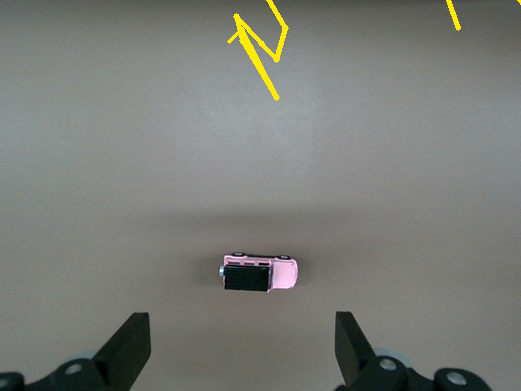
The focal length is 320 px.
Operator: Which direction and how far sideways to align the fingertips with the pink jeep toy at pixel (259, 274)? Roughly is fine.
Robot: right: 4 mm
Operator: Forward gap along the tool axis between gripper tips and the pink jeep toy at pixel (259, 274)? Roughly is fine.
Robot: 329 mm
